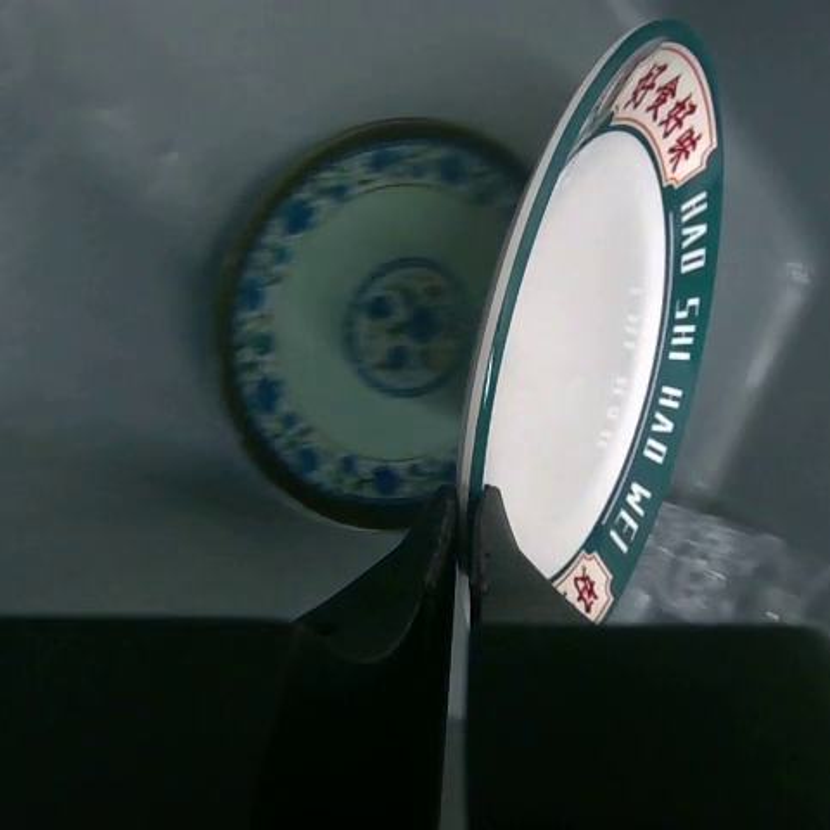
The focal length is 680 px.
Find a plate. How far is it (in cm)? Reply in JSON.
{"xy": [360, 275], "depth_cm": 24.2}
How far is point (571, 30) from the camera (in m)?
0.26
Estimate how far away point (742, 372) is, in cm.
39.1
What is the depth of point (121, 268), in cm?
20.1
